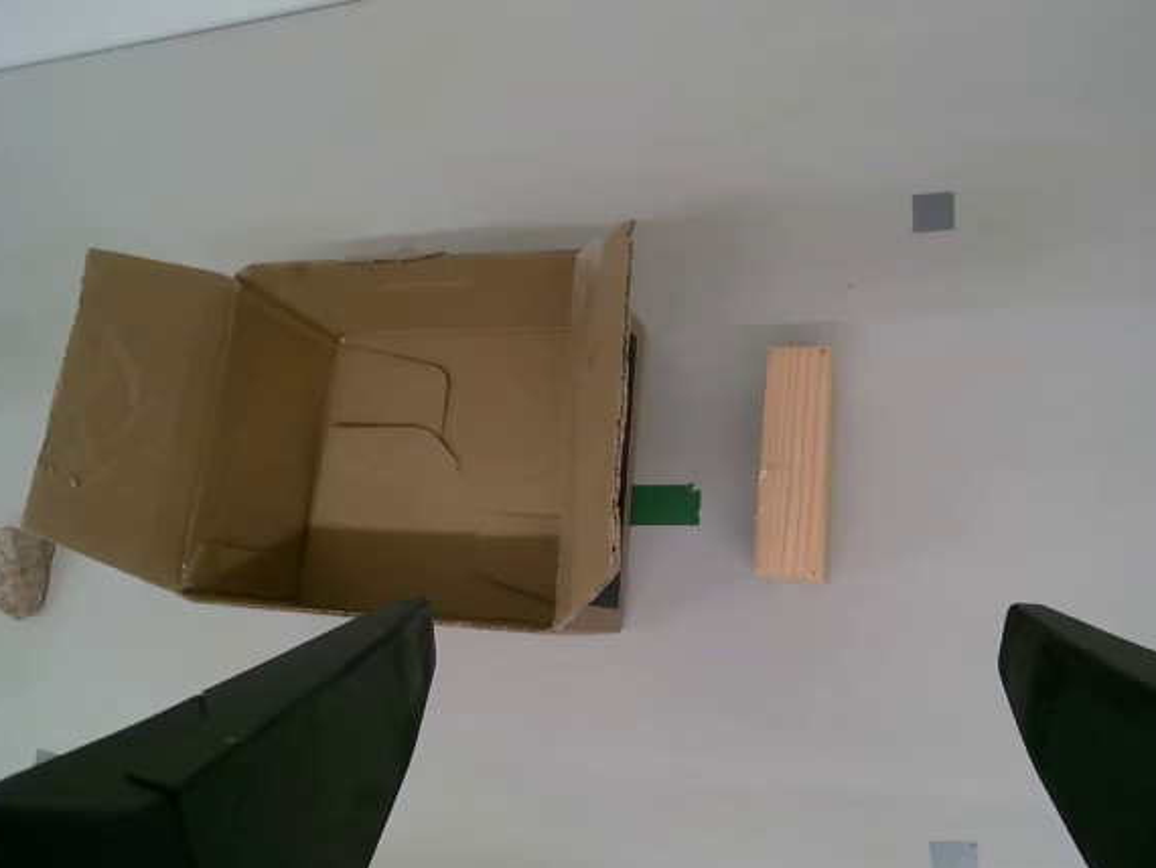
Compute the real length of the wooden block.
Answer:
about 0.124 m
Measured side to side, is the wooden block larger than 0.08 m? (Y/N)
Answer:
N
